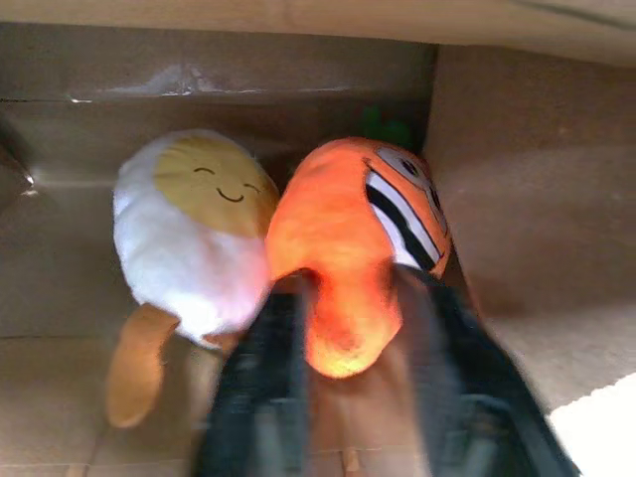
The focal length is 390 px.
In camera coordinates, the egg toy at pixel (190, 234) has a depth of 16 centimeters.
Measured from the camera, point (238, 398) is 6 centimeters away.
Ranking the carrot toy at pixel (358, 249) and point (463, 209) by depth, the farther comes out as point (463, 209).
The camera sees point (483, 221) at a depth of 14 centimeters.
